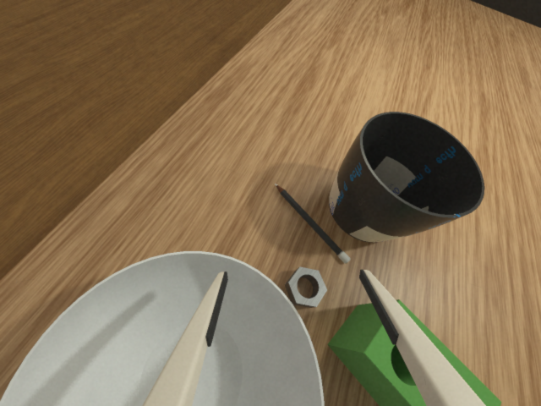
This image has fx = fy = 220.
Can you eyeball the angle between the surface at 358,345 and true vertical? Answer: approx. 0 deg
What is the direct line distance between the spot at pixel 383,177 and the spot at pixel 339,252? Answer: approx. 120 mm
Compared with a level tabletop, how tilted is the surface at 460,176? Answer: approx. 87 deg
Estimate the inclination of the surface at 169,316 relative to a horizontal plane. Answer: approx. 33 deg
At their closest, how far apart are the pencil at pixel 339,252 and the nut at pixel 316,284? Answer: approx. 34 mm
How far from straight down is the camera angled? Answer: approx. 29 deg
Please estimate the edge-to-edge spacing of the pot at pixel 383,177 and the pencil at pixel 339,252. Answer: approx. 20 mm
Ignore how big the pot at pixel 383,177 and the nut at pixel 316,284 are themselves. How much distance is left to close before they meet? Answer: approx. 59 mm
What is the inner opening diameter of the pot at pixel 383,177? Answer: approx. 108 mm
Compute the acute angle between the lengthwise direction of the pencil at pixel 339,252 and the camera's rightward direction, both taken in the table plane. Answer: approx. 49 deg
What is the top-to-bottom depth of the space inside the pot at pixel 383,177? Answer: approx. 94 mm
